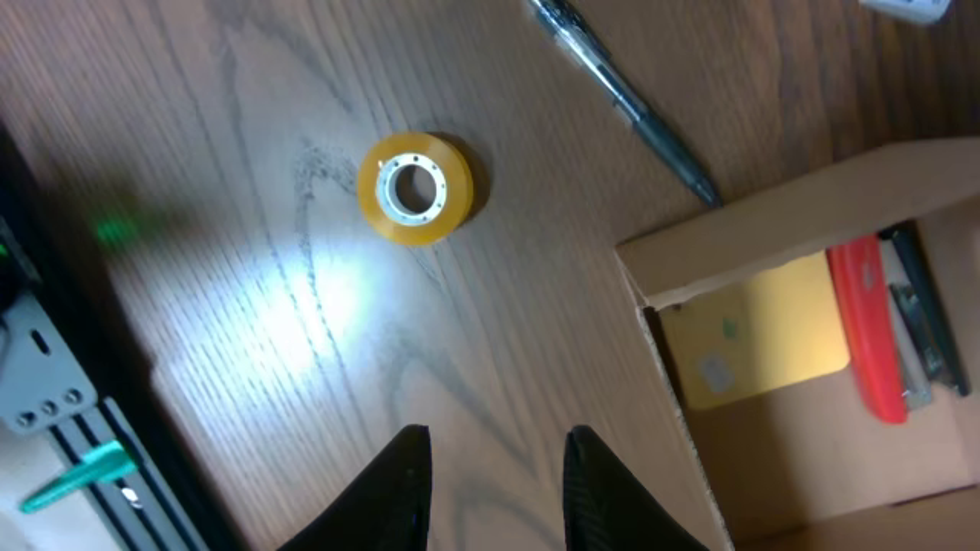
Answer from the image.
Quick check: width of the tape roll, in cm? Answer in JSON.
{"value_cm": 5.6}

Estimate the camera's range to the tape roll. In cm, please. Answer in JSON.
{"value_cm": 23.8}

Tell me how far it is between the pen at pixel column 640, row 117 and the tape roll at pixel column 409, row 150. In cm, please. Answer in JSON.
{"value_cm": 11.1}

